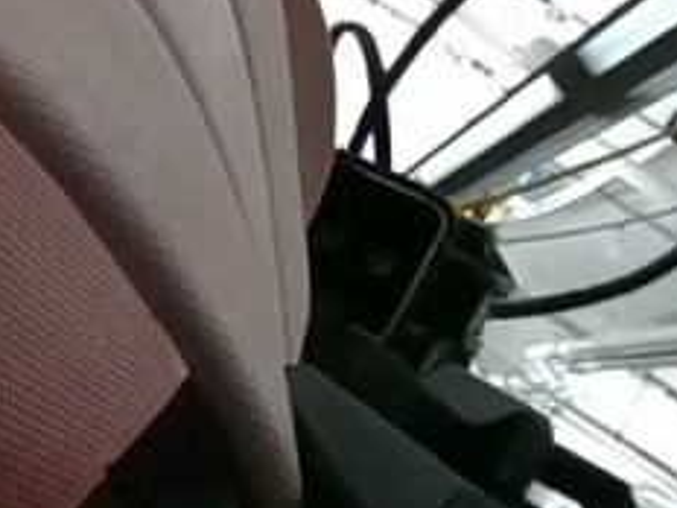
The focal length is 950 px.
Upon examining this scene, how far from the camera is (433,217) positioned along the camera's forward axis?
29.3 centimetres

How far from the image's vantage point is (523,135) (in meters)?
2.55

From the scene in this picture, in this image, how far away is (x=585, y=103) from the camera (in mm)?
2286

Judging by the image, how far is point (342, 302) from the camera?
290mm

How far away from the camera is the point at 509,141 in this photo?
8.561ft

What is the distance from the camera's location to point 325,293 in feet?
0.95

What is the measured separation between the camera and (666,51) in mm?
2008

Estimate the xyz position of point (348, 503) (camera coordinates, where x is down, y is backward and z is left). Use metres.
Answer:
(0.019, -0.073, 0.000)

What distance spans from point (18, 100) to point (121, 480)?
0.03 metres

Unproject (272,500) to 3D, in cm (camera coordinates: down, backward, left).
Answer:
(2.1, -8.2, 0.6)

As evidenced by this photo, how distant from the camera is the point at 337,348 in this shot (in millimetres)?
276

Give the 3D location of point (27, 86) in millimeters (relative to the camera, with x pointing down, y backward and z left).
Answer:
(-13, -69, 24)

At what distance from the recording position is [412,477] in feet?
0.26
